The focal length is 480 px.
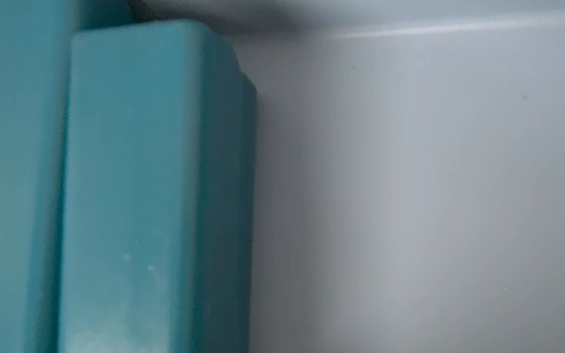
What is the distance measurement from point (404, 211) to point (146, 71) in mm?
54

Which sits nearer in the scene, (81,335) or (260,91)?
(81,335)

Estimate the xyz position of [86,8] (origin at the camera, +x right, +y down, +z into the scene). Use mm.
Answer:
(-37, -29, 100)

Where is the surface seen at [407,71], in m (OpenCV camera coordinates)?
(0.026, -0.020, 0.099)

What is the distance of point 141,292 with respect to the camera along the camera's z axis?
80 millimetres

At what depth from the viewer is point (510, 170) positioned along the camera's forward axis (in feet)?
0.291

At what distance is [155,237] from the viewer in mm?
81

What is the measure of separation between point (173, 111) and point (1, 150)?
3.7 centimetres

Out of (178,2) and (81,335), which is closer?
(81,335)

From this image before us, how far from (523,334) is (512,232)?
0.058ft

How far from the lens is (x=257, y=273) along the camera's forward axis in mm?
106

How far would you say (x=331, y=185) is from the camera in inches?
4.03

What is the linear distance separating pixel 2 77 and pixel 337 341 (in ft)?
0.265

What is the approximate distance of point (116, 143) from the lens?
8.8cm

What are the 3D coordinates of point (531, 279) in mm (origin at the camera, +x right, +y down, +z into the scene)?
(46, 18, 84)

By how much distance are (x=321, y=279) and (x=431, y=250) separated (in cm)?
2.4

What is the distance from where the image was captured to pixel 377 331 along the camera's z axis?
0.094 metres

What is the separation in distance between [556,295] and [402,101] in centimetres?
4.6

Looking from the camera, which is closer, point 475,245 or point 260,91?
point 475,245

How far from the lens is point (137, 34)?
0.090m

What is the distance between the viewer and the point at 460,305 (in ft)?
0.290
